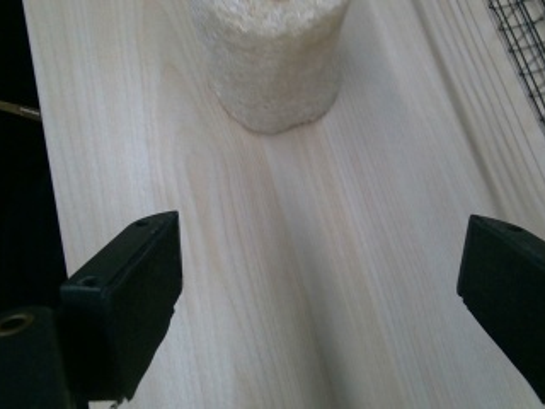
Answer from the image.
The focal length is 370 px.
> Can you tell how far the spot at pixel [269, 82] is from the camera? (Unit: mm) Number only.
144
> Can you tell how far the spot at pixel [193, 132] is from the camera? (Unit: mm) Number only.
190
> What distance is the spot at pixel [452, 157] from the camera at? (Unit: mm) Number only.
181
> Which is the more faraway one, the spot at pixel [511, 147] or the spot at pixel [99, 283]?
spot at pixel [511, 147]
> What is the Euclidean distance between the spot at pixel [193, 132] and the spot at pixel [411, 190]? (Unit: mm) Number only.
113
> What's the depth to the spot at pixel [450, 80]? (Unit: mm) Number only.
189
